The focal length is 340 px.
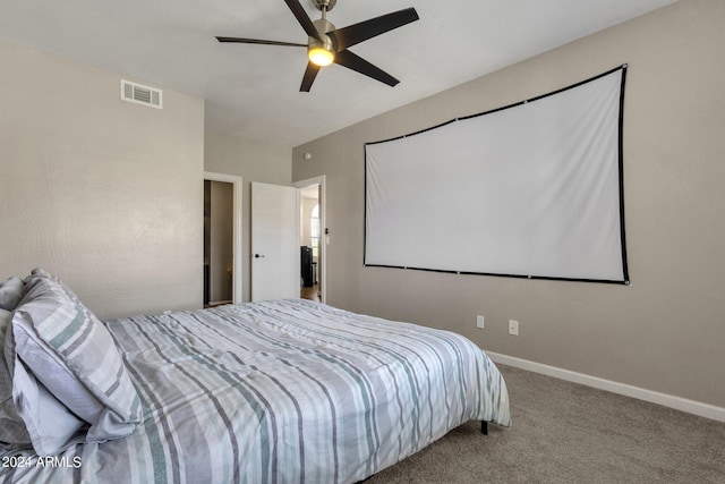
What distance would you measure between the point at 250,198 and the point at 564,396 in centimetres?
434

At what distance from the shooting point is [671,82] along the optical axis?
2.22m

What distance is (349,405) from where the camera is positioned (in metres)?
1.22

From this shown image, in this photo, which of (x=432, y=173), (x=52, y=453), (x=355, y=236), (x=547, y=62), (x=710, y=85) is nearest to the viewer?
(x=52, y=453)

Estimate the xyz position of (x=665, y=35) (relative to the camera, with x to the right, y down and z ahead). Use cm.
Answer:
(200, -136, 224)

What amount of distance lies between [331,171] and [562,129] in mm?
2925

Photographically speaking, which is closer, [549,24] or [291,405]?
[291,405]

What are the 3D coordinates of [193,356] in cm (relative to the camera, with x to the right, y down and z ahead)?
(-75, 50, 150)

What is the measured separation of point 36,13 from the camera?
7.65 ft

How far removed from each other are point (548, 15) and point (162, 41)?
112 inches

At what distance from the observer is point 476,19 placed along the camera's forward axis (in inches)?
93.4

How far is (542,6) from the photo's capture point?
2246 mm

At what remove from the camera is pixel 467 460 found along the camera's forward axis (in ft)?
5.40

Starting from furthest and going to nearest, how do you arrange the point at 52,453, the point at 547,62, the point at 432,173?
the point at 432,173 > the point at 547,62 > the point at 52,453

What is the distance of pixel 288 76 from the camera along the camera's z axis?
3.17 metres

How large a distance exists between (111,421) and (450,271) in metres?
2.91

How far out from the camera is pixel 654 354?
2275 mm

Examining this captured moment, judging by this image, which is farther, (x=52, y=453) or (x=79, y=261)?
(x=79, y=261)

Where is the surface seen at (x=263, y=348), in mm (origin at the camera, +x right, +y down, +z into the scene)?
(-475, 510, 1633)

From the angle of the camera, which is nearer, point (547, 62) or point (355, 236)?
point (547, 62)

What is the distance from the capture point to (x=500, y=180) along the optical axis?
3.01 m

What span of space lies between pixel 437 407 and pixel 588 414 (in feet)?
4.08

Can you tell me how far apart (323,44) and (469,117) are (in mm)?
1730
